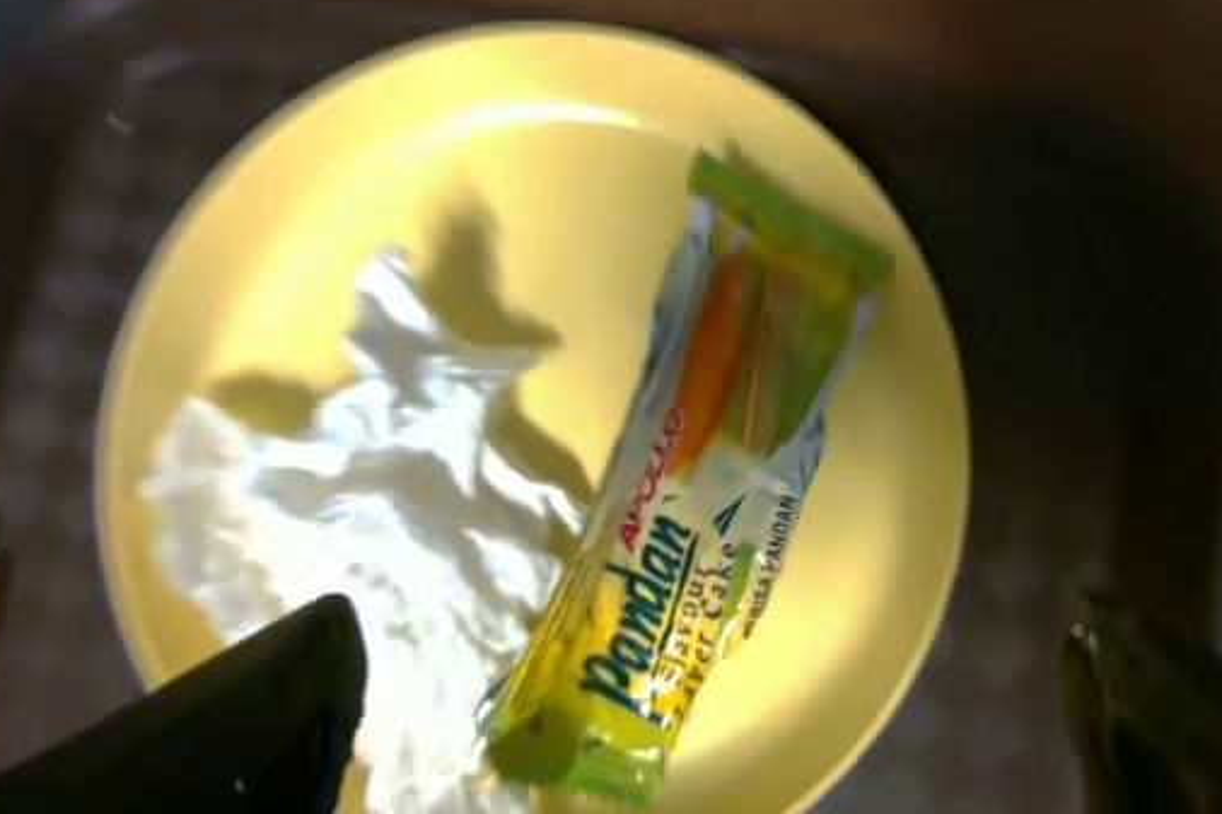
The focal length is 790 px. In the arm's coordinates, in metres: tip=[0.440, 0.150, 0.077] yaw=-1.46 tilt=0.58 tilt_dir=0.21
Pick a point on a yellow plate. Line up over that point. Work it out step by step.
Yellow plate: at (491, 148)
Where the gripper would land: (717, 592)
Error right in the image ≈ -0.055 m
Error up in the image ≈ 0.102 m
Image right, in the arm's axes = (cos(yaw), sin(yaw)) = (cos(-1.46), sin(-1.46)) = (0.111, -0.994)
Image up, in the arm's axes = (-sin(yaw), cos(yaw)) = (0.994, 0.111)
Move = error right * image right + error up * image up = -0.055 * (0.111, -0.994) + 0.102 * (0.994, 0.111) = (0.095, 0.066) m
Goal = tip + move = (0.440, 0.150) + (0.095, 0.066) = (0.535, 0.216) m
Length of the move = sqrt(0.095^2 + 0.066^2) = 0.116 m
Lined up to begin with (within 0.02 m)? 0.116 >= 0.02, so no
